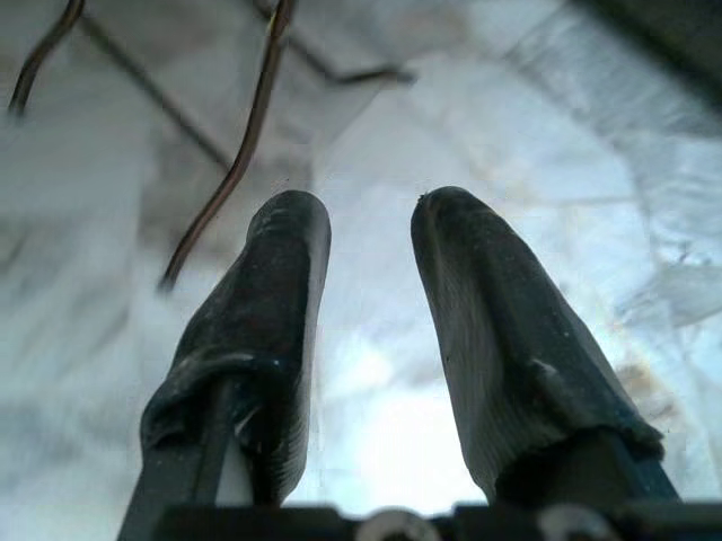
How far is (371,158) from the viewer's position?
894 mm

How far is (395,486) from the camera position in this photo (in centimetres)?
69.4

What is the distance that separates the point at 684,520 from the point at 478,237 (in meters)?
0.043

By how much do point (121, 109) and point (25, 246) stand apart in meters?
0.319

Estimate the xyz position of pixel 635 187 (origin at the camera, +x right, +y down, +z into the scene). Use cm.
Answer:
(58.2, -16.0, 93.5)

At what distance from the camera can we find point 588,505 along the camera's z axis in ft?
0.205

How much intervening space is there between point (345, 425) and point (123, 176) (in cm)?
62.1

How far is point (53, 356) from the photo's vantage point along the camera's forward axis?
2.525 feet

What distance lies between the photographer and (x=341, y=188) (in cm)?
86.3

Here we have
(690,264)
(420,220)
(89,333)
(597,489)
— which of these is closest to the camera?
(597,489)

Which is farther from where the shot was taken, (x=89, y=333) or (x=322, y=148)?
(x=322, y=148)

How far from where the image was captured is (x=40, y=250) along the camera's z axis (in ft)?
2.704

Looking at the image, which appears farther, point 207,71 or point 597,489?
point 207,71

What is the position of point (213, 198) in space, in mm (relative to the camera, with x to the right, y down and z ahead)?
(-268, -121, 837)

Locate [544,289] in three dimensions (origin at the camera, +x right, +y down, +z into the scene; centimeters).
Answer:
(2.6, 0.4, 6.3)

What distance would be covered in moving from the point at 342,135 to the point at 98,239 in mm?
501

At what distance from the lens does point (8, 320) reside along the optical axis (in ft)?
2.599

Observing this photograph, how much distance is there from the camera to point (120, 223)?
2.740 ft

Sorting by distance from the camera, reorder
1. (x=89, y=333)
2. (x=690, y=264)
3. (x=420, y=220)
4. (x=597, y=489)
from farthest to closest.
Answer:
(x=690, y=264)
(x=89, y=333)
(x=420, y=220)
(x=597, y=489)

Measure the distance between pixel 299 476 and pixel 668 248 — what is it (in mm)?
1040

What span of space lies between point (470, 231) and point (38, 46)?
115.9 centimetres

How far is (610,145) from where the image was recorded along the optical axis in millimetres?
964

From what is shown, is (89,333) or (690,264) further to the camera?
(690,264)
